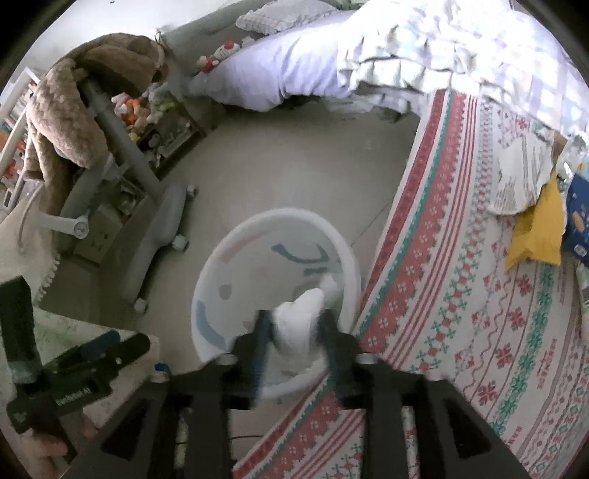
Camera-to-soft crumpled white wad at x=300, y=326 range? 10.8 centimeters.
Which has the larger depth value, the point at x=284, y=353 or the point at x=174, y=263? The point at x=174, y=263.
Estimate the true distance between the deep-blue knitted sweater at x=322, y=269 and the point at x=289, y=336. Not in this picture.
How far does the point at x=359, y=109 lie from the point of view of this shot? 66.7 centimeters.
